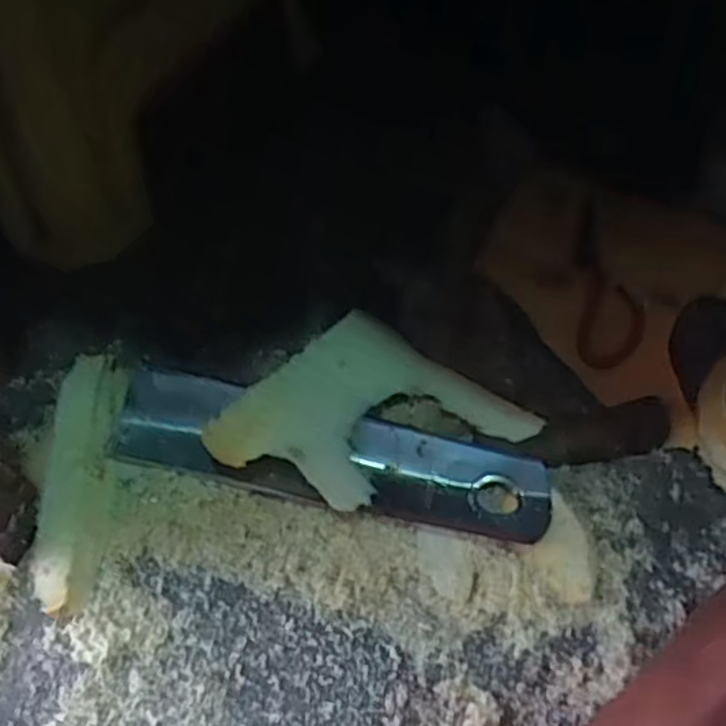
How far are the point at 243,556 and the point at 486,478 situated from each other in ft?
0.59

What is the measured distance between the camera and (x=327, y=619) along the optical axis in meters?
0.50

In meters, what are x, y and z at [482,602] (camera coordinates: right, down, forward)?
(0.079, 0.159, 0.506)

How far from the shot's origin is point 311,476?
1.683ft

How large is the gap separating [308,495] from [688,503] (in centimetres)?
27.7

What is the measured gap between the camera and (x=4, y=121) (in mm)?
551

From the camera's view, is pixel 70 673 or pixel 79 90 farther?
pixel 79 90

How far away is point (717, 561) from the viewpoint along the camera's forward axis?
53.8cm

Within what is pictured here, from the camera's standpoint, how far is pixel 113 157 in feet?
1.95

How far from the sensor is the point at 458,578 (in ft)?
1.69

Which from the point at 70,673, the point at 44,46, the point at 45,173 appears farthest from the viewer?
the point at 45,173

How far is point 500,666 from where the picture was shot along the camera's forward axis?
1.610 feet

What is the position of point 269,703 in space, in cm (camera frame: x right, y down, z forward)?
(-5.8, 21.1, 47.1)

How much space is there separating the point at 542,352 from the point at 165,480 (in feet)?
0.99

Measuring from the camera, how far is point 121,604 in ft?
1.63

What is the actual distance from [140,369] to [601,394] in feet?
1.13

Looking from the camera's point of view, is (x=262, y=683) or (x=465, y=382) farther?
(x=465, y=382)

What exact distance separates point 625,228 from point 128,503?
1.651ft

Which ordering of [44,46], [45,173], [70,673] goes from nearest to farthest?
[70,673] < [44,46] < [45,173]

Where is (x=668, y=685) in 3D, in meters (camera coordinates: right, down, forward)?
(0.140, 0.149, 0.349)

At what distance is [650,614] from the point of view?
0.51 metres

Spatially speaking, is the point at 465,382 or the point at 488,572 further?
the point at 465,382

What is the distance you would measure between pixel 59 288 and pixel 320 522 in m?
0.28
